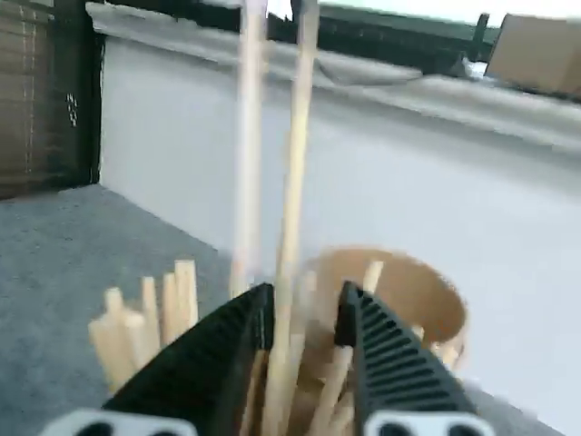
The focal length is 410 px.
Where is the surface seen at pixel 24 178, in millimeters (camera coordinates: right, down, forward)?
(-385, -55, 569)

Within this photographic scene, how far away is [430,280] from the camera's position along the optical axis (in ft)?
0.628

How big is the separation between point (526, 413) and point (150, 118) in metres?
0.550

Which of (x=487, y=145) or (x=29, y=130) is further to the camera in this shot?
(x=29, y=130)

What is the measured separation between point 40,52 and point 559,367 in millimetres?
676

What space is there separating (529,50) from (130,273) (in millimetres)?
429

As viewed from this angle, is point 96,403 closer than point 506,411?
Yes

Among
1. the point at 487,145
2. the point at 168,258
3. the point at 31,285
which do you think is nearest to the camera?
the point at 487,145

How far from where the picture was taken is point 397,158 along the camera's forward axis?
39.1 cm

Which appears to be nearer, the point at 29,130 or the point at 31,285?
the point at 31,285

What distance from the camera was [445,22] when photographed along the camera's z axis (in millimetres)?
723

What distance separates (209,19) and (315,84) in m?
0.145

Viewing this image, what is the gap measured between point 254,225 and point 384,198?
0.171 m

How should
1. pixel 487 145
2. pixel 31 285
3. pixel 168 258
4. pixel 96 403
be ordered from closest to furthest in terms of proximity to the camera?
pixel 96 403
pixel 487 145
pixel 31 285
pixel 168 258

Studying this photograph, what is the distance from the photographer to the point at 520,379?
1.230 feet

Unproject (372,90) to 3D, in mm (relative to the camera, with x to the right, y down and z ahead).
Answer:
(63, -114, 366)

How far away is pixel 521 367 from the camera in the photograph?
1.221 feet

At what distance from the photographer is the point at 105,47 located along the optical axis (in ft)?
1.883

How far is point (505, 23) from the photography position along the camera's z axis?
31.7 cm

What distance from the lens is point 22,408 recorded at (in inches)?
11.10

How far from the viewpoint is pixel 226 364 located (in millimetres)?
90

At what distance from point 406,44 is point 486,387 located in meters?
0.325

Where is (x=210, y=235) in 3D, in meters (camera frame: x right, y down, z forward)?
(-0.122, 0.023, 0.546)
